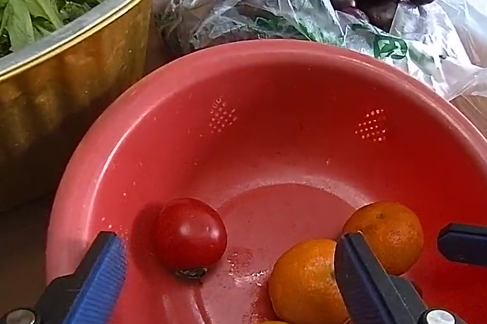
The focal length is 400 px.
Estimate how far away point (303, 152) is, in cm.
21.0
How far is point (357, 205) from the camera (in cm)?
20.1
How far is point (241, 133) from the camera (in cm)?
20.0
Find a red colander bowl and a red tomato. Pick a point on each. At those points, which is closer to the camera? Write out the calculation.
Red colander bowl: at (371, 86), depth ≈ 18.9 cm
Red tomato: at (190, 232), depth ≈ 15.7 cm
Depths: 15.7 < 18.9
Closer to the camera: red tomato
